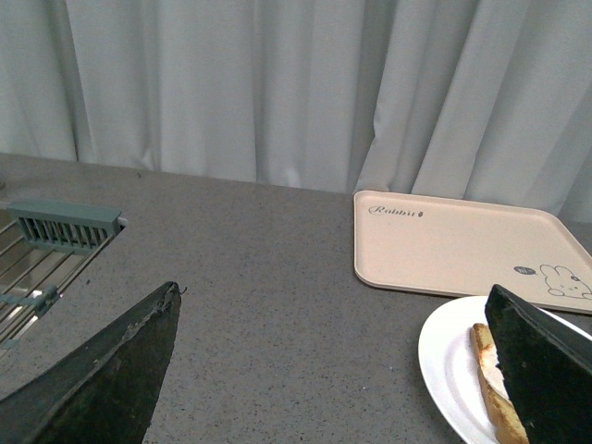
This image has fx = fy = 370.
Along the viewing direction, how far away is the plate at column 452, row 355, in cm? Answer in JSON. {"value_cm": 40}
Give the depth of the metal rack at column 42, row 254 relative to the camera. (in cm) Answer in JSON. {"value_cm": 61}
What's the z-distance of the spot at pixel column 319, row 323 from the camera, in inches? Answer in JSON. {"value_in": 18}
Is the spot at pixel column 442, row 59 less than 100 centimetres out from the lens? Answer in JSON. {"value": true}
